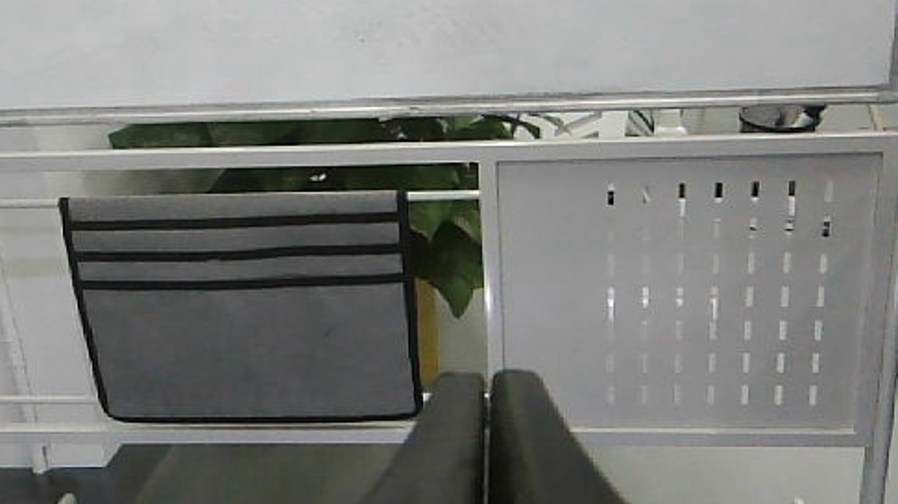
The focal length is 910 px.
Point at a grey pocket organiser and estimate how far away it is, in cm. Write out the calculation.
Position in the image: (231, 305)
Opposite edges: (81, 312), (413, 303)
Span in the image = √((413 - 81)² + (312 - 303)²) = 332 px
Physical span ≈ 39.7 cm
Distance = focal length · physical span / span in the image = 910 · 39.7 / 332 = 108.8 cm
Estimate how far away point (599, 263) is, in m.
1.041
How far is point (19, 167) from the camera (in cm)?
104.2
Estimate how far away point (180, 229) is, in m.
1.044
